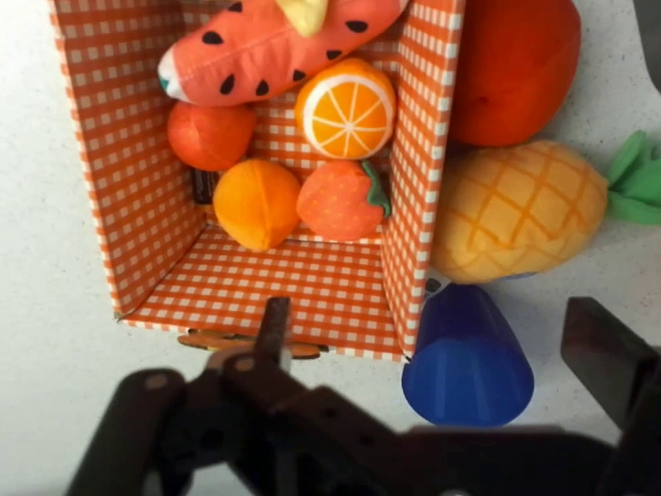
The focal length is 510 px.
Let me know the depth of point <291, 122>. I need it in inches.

It's roughly 12.8in from the lens.

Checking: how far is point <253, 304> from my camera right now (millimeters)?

Roughly 311mm.

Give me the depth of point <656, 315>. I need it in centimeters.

About 35.2cm.

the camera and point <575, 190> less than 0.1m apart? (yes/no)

No.

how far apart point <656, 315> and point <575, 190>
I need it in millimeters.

Best guess: 166mm.

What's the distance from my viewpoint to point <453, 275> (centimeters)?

Looks like 27.7cm.

